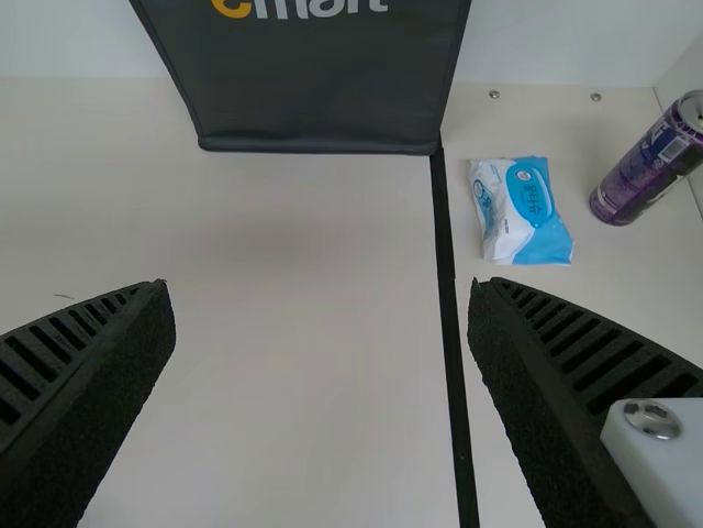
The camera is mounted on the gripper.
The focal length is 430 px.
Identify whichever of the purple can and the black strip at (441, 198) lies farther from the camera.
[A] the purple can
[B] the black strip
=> [B] the black strip
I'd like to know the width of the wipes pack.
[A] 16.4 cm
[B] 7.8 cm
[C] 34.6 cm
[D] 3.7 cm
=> [B] 7.8 cm
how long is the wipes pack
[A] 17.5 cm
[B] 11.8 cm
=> [B] 11.8 cm
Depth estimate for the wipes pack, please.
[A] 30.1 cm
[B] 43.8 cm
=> [B] 43.8 cm
